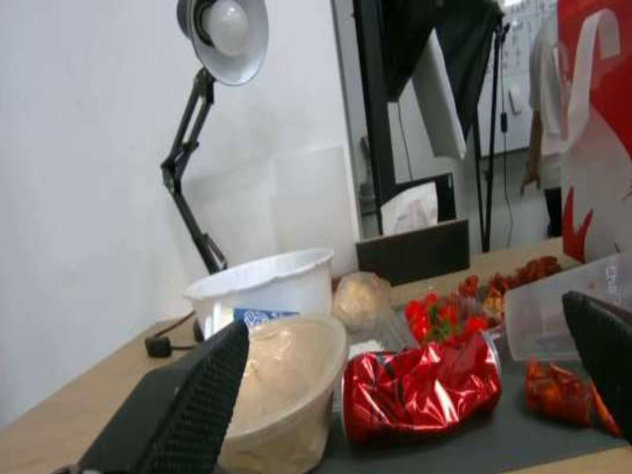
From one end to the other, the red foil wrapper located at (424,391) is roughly 12.7 cm.
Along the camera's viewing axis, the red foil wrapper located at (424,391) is 31.5 cm out.
